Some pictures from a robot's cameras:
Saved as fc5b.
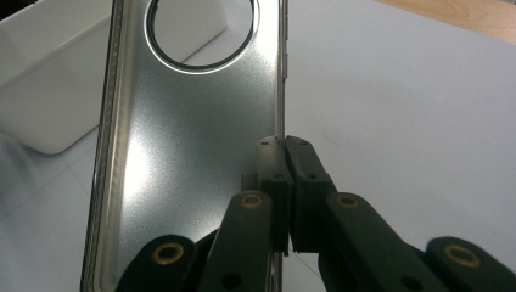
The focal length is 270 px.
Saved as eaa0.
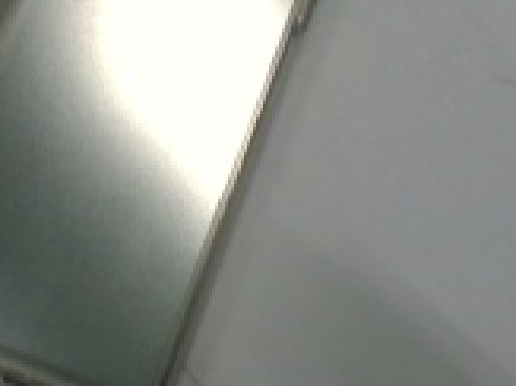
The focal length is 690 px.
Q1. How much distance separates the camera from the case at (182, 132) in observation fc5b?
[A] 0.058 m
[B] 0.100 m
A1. B

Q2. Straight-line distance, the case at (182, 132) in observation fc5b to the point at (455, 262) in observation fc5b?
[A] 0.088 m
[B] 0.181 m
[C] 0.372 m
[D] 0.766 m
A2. A

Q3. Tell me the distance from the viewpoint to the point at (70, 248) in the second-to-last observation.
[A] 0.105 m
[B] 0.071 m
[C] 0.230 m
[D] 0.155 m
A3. C

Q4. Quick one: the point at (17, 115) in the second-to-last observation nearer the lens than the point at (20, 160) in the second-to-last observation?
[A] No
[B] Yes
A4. B

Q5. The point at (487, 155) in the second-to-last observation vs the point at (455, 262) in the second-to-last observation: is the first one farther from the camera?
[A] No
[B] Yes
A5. B

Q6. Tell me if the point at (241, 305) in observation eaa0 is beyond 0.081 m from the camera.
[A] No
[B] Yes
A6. B

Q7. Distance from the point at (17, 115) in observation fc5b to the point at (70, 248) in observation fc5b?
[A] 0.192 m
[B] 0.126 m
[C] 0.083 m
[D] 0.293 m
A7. B

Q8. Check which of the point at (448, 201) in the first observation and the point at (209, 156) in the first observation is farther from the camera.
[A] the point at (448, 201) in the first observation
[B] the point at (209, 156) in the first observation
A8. A

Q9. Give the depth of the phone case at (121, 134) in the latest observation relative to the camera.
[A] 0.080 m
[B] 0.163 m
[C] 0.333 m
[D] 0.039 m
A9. B

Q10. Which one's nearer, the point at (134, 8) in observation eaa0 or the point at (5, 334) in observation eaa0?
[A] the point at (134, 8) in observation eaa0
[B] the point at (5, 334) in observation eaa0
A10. B

